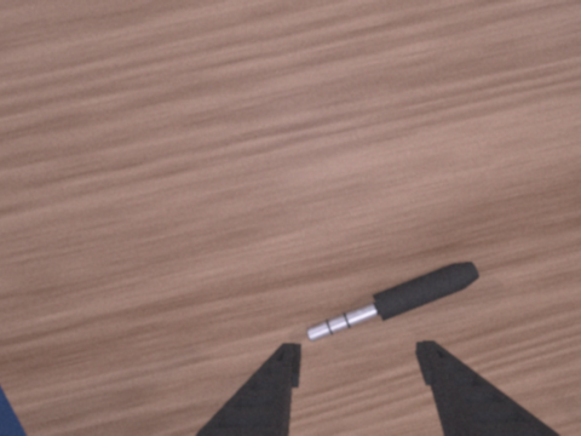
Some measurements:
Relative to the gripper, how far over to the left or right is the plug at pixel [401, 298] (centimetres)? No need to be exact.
2 centimetres right
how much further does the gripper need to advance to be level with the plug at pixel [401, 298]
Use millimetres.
31 millimetres
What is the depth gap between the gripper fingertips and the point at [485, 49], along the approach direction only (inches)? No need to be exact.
2 inches
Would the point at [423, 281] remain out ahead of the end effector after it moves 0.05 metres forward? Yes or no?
No
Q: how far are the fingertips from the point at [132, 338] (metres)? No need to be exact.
0.10 metres
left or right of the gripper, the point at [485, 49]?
Right
